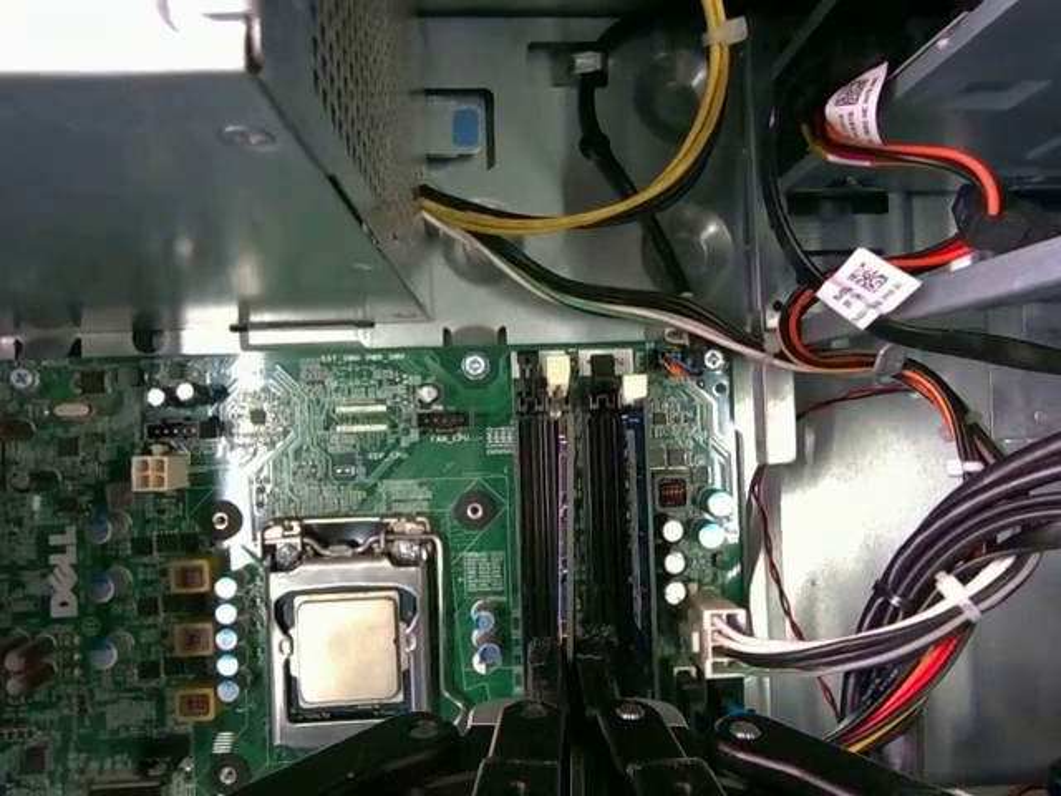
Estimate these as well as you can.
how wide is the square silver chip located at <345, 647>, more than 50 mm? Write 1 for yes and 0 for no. 0
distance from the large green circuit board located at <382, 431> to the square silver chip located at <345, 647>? Roughly 63 mm
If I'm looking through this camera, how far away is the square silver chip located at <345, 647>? Roughly 189 mm
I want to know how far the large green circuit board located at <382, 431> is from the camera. Roughly 197 mm
